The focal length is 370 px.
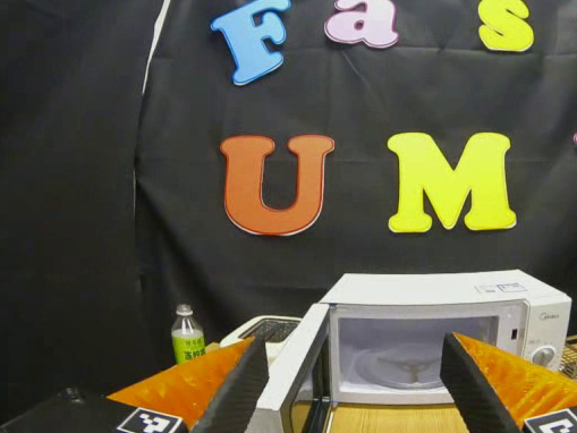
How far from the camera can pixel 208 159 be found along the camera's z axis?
100.0cm

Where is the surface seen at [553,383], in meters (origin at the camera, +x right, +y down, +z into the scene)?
(0.082, 0.068, 0.084)

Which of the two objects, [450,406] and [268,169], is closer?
[450,406]

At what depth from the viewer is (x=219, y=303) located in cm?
97.5

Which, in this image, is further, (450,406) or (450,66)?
(450,66)

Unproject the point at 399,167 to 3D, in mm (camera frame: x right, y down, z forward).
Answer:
(281, -141, 882)

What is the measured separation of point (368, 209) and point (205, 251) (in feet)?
1.502

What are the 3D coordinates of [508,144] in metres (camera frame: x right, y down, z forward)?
(0.574, -0.209, 0.809)

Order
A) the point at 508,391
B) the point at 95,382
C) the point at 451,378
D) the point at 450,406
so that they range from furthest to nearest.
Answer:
the point at 95,382 → the point at 450,406 → the point at 451,378 → the point at 508,391

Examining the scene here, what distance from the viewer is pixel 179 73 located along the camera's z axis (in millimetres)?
1032

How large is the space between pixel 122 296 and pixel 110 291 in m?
0.044

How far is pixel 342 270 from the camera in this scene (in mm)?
898

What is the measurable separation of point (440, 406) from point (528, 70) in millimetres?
1004

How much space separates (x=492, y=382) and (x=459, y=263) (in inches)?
31.90

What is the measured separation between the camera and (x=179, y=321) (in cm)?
60.8

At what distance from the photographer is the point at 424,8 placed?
2.847 ft

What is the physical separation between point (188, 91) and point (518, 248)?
3.498 ft

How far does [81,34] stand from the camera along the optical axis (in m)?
0.772

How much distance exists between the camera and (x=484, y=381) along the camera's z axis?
0.098 metres

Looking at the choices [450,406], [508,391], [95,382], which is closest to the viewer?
[508,391]

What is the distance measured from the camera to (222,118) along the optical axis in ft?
3.285

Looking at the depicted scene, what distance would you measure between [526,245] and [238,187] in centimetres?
77.8
